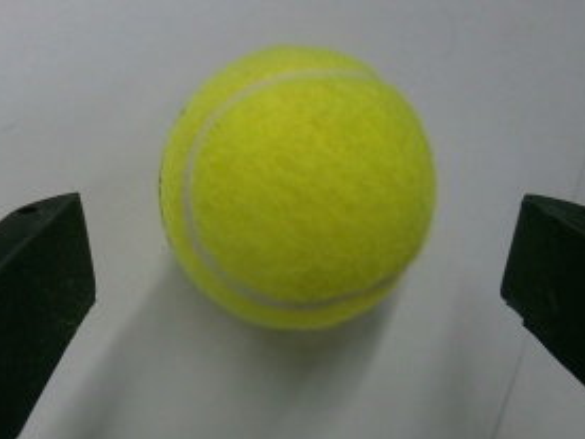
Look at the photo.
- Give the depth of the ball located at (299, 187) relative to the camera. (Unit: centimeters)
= 8.3
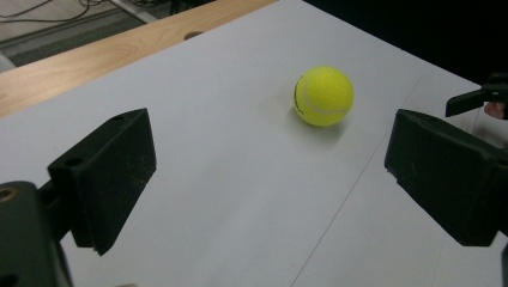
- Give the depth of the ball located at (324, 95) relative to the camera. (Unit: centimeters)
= 26.7
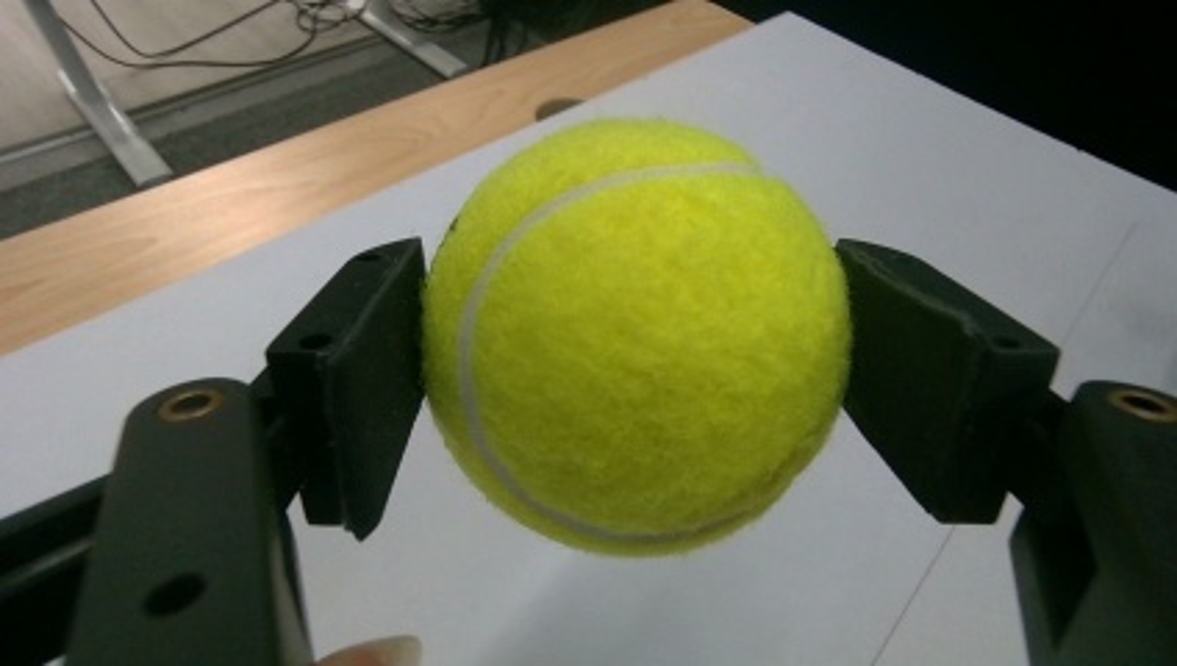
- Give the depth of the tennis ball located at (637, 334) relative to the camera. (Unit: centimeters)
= 7.8
